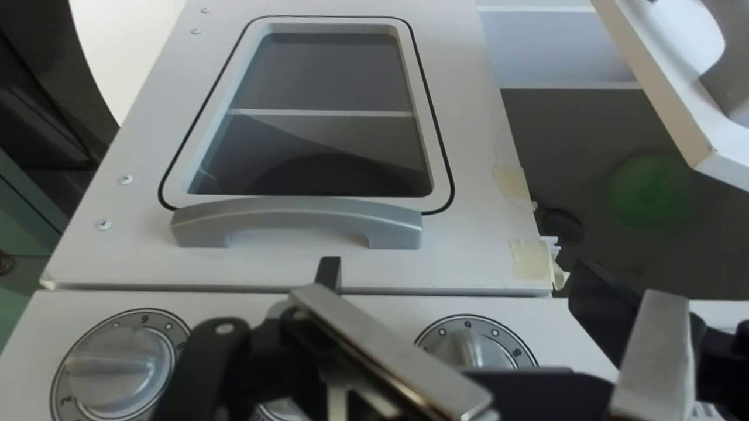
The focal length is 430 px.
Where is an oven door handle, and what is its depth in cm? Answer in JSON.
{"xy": [298, 220], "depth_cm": 20.4}
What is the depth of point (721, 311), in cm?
20.1
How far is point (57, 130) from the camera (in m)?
1.575
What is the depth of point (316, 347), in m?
0.099
